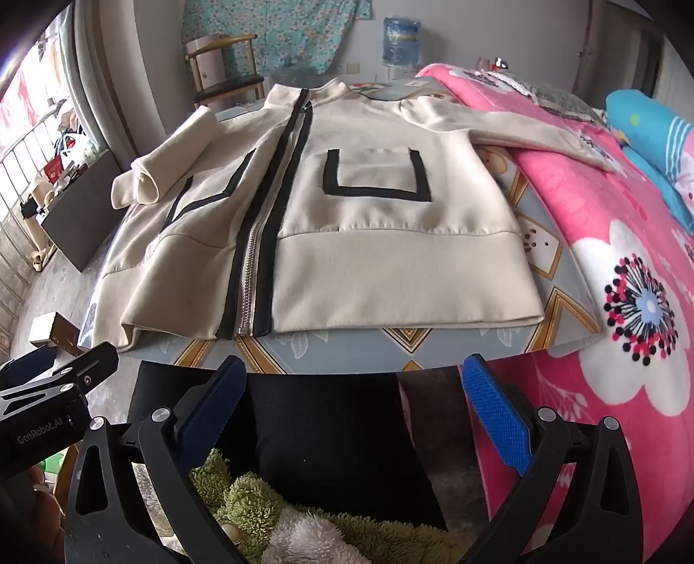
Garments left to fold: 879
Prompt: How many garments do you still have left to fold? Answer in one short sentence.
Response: I have 879 garments left to fold.

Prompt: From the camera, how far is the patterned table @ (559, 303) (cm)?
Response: Close to 19.0 cm.

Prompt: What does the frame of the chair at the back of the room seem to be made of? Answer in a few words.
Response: It looks like wood.

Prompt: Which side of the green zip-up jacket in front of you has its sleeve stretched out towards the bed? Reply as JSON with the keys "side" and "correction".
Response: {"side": "right side of the view", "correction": "The jacket is cream, not green."}

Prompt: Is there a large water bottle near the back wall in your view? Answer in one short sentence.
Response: Yes, a large blue water bottle is near the back wall.

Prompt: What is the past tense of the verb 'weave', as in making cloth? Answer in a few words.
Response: It is 'wove'.

